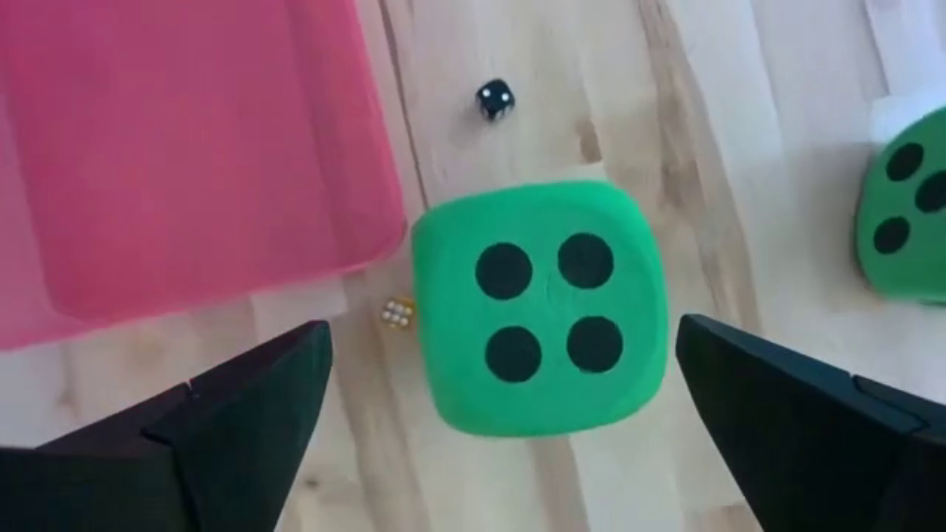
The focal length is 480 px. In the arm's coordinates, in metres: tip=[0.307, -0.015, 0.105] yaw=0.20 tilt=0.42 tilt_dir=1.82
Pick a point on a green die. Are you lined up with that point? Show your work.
Green die: pixel (534, 308)
Going straight down, the gripper lands at: (507, 333)
Offset right in the picture ≈ 0.008 m
Offset up in the picture ≈ 0.009 m
Picture right, in the arm's axes = (cos(yaw), sin(yaw)) = (cos(0.20), sin(0.20)) = (0.980, 0.199)
Picture up, in the arm's axes = (-sin(yaw), cos(yaw)) = (-0.199, 0.980)
Move = offset right × picture right + offset up × picture up = 0.008 × (0.980, 0.199) + 0.009 × (-0.199, 0.980) = (0.006, 0.010) m
Target = tip + move = (0.307, -0.015) + (0.006, 0.010) = (0.313, -0.005) m
Length of the move = √(0.006² + 0.010²) = 0.012 m
Lined up (within 0.02 m)? 0.012 < 0.02, so yes
